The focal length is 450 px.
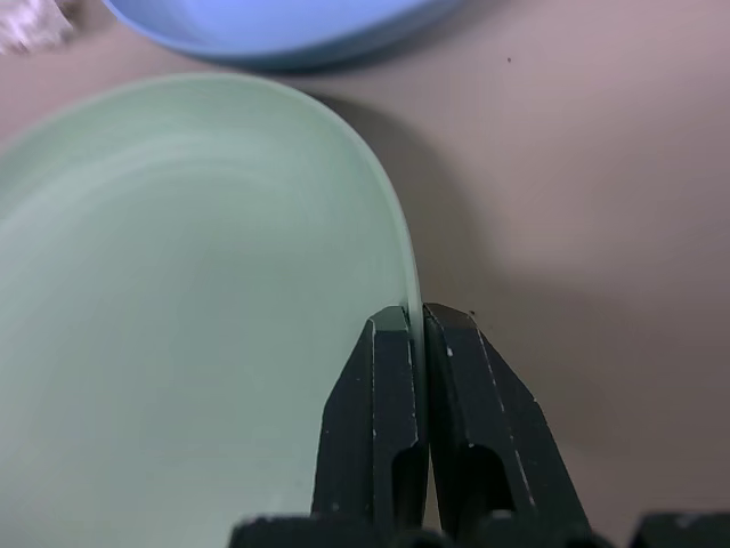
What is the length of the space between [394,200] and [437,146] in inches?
1.60

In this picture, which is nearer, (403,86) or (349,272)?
(349,272)

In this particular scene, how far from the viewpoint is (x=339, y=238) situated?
0.118 metres

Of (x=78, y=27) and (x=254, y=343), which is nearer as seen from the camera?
(x=254, y=343)

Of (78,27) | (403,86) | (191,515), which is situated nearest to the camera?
(191,515)

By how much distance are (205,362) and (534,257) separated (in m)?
0.092

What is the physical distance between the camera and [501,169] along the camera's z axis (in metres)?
0.122

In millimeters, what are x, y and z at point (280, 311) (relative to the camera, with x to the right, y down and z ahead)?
(-21, 10, 122)

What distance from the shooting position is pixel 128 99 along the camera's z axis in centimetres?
15.3

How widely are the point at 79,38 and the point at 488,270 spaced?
21.9 cm

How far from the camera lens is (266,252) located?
0.430 feet

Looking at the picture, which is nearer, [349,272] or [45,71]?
[349,272]

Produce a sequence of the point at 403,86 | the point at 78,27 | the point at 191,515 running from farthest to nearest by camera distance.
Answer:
the point at 78,27 > the point at 403,86 > the point at 191,515

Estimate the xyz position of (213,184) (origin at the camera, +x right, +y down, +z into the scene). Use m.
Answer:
(-0.047, -0.030, 0.147)

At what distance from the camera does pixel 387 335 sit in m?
0.081

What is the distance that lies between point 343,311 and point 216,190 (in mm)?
65

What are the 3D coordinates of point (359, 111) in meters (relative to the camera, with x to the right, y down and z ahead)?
(0.001, -0.052, 0.144)

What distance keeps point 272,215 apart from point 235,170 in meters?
0.023

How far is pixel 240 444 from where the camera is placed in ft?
0.369

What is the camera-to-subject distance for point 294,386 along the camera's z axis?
113 millimetres

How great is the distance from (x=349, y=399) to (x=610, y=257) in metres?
0.076

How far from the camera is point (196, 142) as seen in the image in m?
0.151

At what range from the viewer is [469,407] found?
0.218ft
